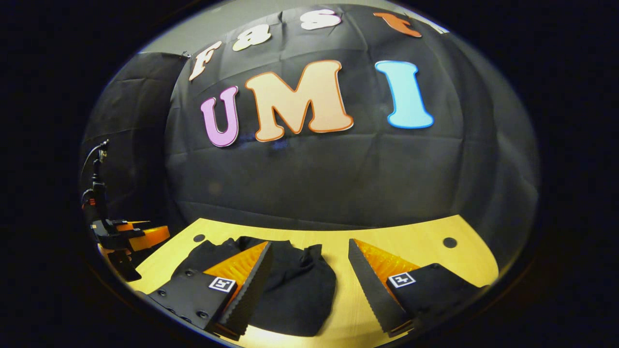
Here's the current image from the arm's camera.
Measured from the camera, the spot at (300, 215) is 60.6 cm away.
The spot at (346, 119) appears at a camera distance of 43.8 cm.
The spot at (340, 176) appears at a camera distance of 50.8 cm.
